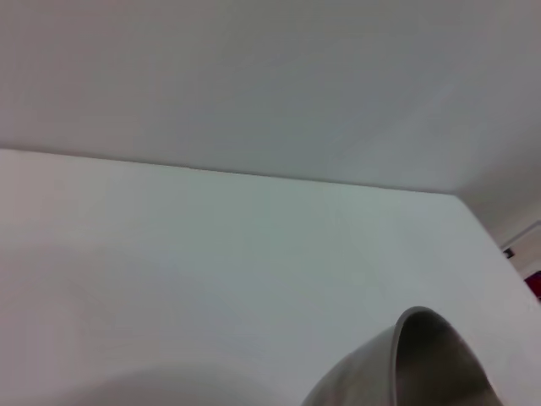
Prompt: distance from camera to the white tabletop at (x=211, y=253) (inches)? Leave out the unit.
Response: 17.8

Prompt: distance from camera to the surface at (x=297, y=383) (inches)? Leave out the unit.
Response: 16.2

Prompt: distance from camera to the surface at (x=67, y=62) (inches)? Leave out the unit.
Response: 14.1

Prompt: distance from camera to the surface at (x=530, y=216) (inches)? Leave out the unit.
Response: 45.8

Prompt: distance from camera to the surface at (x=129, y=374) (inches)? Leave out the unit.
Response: 13.2

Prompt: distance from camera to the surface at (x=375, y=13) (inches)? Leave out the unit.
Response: 17.5

